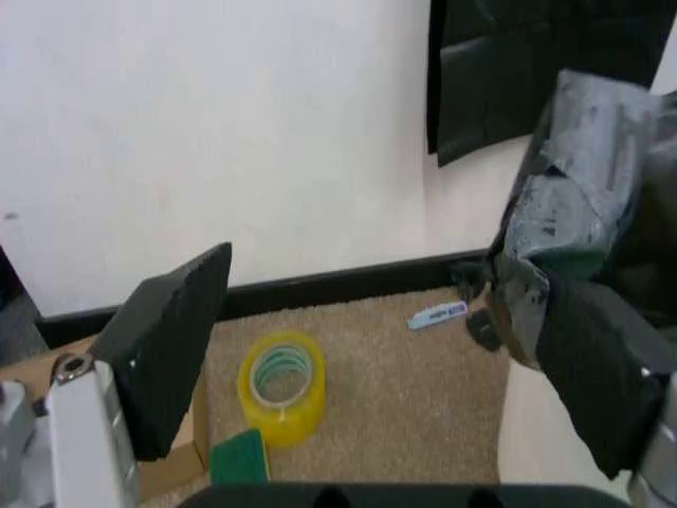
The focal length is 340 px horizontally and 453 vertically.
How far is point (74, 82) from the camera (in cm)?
40.5
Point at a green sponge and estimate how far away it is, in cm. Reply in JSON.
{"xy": [238, 460], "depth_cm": 41.9}
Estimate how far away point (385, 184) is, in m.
0.526
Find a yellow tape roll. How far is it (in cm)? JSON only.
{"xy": [286, 422], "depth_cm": 44.0}
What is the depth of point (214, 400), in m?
0.502
